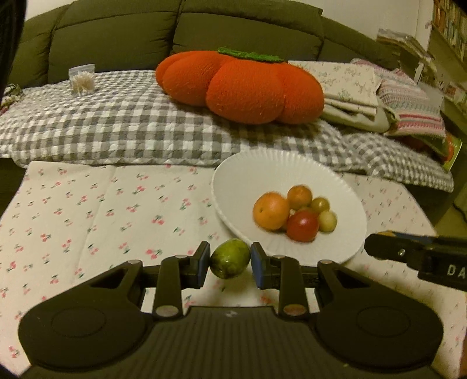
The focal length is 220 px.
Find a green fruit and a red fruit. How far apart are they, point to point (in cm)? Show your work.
Green fruit: pixel (229, 259), depth ~ 13.7 cm
Red fruit: pixel (302, 224), depth ~ 23.0 cm
Difference in the image plane ~ 8.1 cm
Depth difference = 23.0 - 13.7 = 9.3 cm
Straight-line distance = sqrt(difference in the image plane**2 + depth difference**2) = sqrt(8.1**2 + 9.3**2) = 12.3 cm
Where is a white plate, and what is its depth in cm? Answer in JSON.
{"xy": [245, 175], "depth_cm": 30.8}
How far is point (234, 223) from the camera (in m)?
0.223
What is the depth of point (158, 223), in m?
0.250
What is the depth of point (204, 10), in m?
0.609
